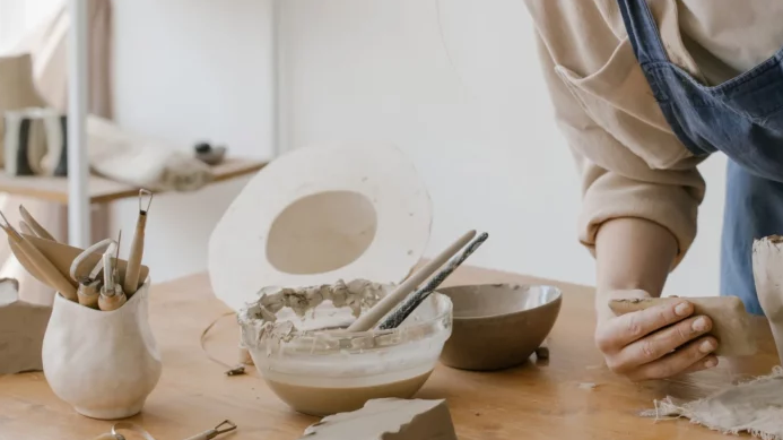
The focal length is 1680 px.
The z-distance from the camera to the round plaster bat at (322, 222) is 1847 mm.
